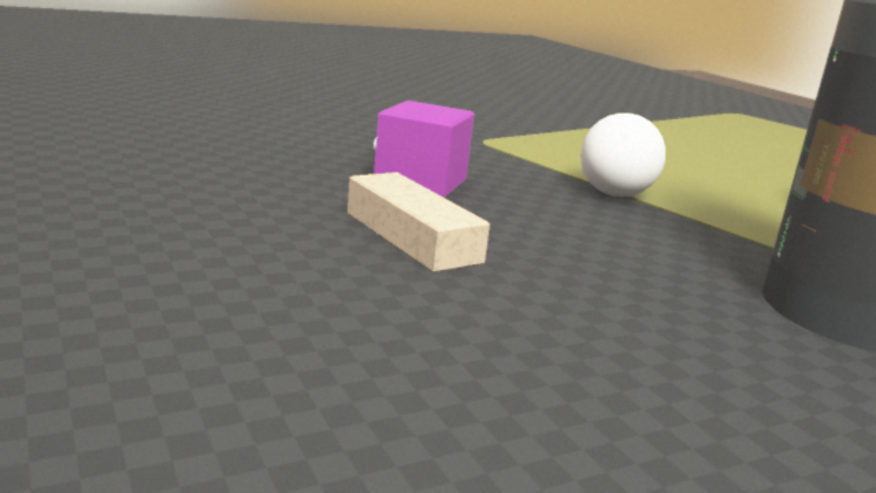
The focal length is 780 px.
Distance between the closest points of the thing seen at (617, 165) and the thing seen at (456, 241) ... 97 mm
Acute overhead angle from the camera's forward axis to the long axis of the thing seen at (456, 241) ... 37°
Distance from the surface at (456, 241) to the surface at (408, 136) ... 90 mm
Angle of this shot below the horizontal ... 21°
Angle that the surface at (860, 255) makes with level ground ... 90°
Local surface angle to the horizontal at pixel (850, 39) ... 90°
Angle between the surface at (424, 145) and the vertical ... 0°
